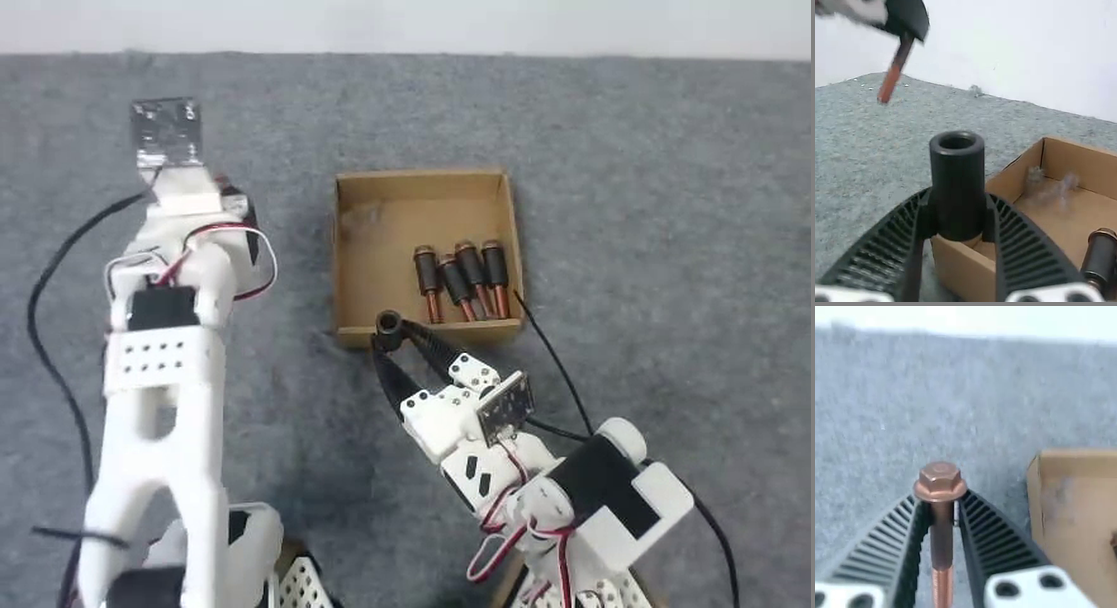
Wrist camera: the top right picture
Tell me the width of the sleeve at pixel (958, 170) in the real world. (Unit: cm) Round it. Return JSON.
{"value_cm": 2}
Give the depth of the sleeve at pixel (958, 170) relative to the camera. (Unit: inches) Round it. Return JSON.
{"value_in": 4}
